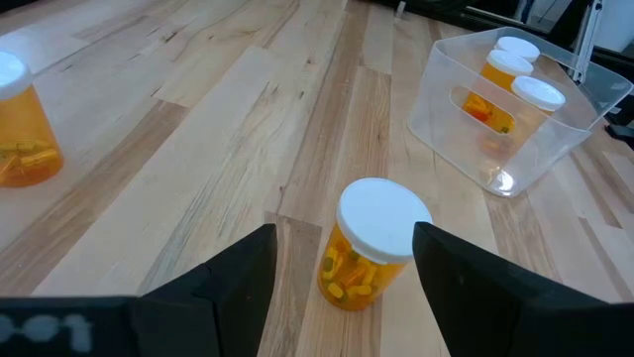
The sideways direction that takes the gripper toward the white cap seen at [381, 208] is right.
To get the white cap seen at [381, 208] to the position of the pill bottle seen at [369, 254], move it in camera terms 8 mm left, 19 mm down and 13 mm back.
